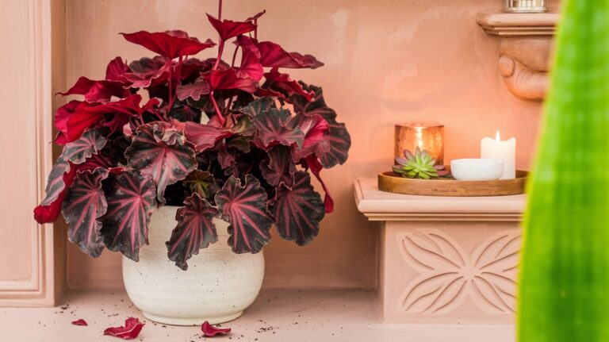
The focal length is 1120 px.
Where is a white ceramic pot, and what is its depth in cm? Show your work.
Pixel: (196, 284)
Edges: (123, 270), (259, 286)
Size in the image = √((259 − 123)² + (286 − 270)²) = 137 px
Physical size ≈ 25.1 cm
Depth = focal length × physical size ÷ size in the image = 1120 × 25.1 ÷ 137 = 205.2 cm
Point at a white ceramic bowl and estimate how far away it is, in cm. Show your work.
Pixel: (476, 169)
Edges: (450, 169), (503, 169)
Size in the image = 503 − 450 = 53 px
Physical size ≈ 9.9 cm
Depth = focal length × physical size ÷ size in the image = 1120 × 9.9 ÷ 53 = 209.2 cm
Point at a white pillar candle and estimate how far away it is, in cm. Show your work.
Pixel: (501, 154)
Edges: (487, 137), (515, 177)
Size in the image = √((515 − 487)² + (177 − 137)²) = 49 px
Physical size ≈ 9.5 cm
Depth = focal length × physical size ÷ size in the image = 1120 × 9.5 ÷ 49 = 217.1 cm
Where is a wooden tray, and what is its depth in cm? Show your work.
Pixel: (453, 186)
Edges: (378, 184), (524, 187)
Size in the image = √((524 − 378)² + (187 − 184)²) = 146 px
Physical size ≈ 27.5 cm
Depth = focal length × physical size ÷ size in the image = 1120 × 27.5 ÷ 146 = 211.0 cm
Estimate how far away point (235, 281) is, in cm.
206.1
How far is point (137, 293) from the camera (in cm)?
208.1
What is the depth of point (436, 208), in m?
2.059
